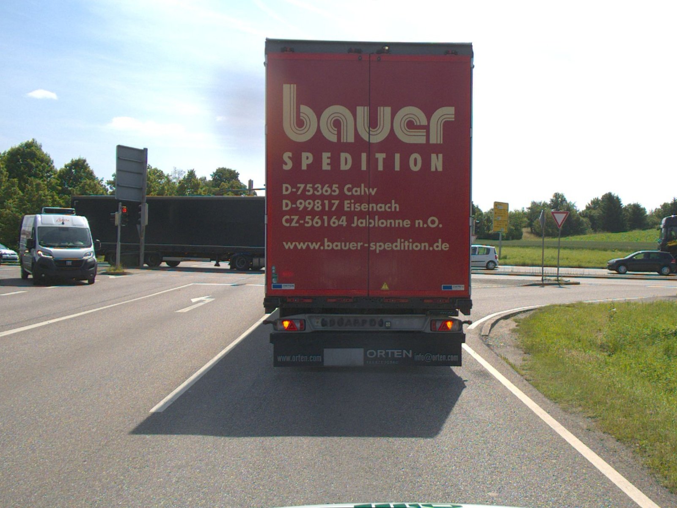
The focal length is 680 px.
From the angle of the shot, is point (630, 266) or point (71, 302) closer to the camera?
point (71, 302)

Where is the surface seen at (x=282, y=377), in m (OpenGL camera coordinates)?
(-0.67, -1.42, -8.31)

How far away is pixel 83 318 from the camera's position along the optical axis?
14075mm

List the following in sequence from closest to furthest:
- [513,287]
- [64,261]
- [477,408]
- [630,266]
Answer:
1. [477,408]
2. [64,261]
3. [513,287]
4. [630,266]

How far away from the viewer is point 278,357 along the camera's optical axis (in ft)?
27.7

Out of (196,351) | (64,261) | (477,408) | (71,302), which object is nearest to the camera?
(477,408)

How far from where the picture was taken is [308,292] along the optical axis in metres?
8.39

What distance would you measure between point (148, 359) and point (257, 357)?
147 cm

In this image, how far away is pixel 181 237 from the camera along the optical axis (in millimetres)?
39592

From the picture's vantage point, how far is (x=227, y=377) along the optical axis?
815 centimetres

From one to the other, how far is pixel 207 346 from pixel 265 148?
3669 mm

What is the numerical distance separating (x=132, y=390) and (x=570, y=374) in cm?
516

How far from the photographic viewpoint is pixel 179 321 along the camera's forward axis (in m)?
13.9

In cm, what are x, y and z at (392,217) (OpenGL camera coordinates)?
(66, 43, -844)

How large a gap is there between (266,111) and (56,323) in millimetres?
7554

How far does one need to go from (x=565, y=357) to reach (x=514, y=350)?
1547 millimetres

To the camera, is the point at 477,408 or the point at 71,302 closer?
the point at 477,408

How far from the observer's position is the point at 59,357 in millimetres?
9440

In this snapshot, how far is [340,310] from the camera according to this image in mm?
10543

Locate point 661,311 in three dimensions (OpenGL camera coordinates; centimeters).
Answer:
(796, -136, -1651)

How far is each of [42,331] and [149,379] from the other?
5157 millimetres

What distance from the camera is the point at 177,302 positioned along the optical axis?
18163mm

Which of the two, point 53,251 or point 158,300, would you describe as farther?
point 53,251
